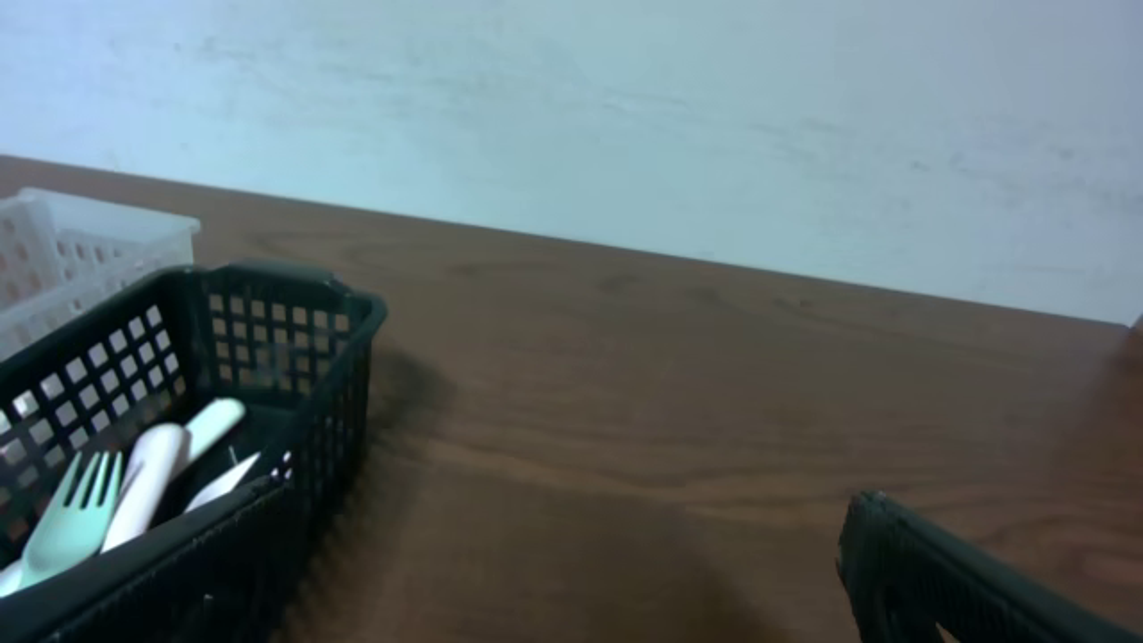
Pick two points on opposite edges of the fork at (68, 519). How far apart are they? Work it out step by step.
Real size: about 2.9 cm
Endpoints: (46, 508), (103, 538)
Size in the image = sqrt((103 - 46)^2 + (538 - 508)^2) = 64 px
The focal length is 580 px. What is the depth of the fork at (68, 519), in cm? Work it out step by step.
Depth = focal length * real size / size in the image = 580 * 2.9 / 64 = 26.3 cm
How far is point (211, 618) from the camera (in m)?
0.076
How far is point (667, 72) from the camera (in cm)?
51.5
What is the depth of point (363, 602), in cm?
25.6
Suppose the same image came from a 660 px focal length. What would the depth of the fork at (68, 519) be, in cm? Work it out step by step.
Depth = focal length * real size / size in the image = 660 * 2.9 / 64 = 29.9 cm
